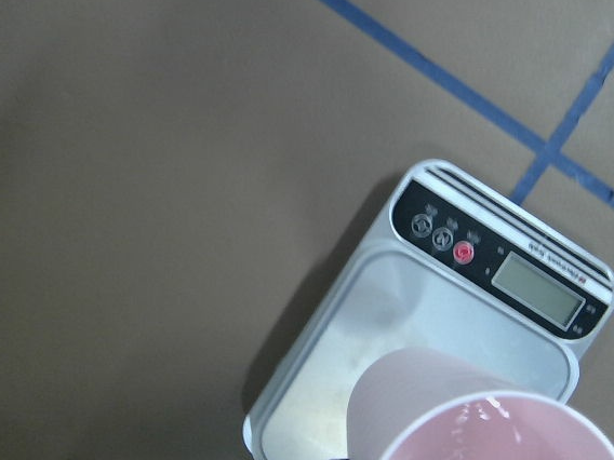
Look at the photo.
Prompt: i need the depth for the surface at (279, 245)
[m] Tell me briefly.
Response: The surface at (279, 245) sits about 0.306 m away.

Prompt: Depth estimate for the surface at (543, 57), please. [m] Tell me briefly.
Response: 0.298 m or so.

Prompt: How far from the surface at (45, 291) is the surface at (96, 279)? [m] Tell me briefly.
Response: About 0.031 m apart.

Prompt: is the surface at (68, 28) closer than 0.6 m to the camera
Answer yes or no.
Response: yes

Prompt: How far off is the surface at (23, 430) from whoever took this picture? [m] Tell me briefly.
Response: It's roughly 0.314 m from the lens.

Prompt: Guess how far the surface at (137, 159) is from the lens. [m] Tell me briefly.
Response: That's 0.301 m.

Prompt: What's the z-distance of the surface at (96, 279) from the camera? [m] Tell me briefly.
Response: Close to 0.306 m.

Prompt: Looking at this photo, what's the depth of the surface at (45, 291)? [m] Tell me briefly.
Response: It's 0.307 m away.

